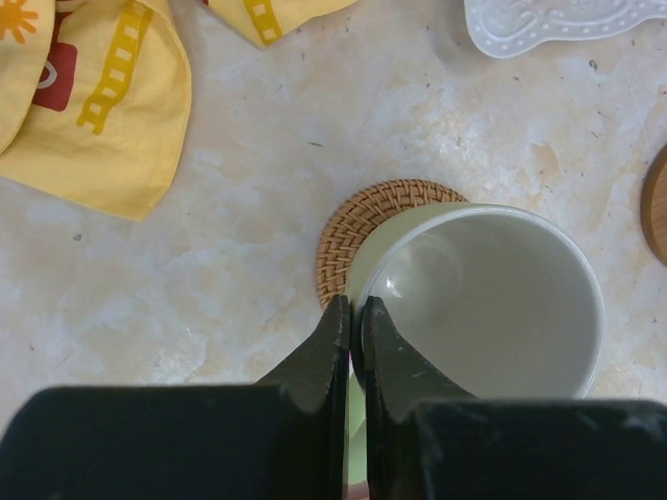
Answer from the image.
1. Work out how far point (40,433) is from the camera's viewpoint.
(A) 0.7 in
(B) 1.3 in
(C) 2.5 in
B
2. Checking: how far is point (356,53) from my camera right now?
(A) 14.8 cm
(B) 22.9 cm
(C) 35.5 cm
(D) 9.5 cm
B
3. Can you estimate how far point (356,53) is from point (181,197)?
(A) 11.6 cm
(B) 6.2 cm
A
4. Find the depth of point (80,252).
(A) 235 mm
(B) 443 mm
A
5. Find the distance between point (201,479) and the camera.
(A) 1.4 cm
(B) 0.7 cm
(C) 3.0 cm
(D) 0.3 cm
C
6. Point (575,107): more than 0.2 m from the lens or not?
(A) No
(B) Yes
B
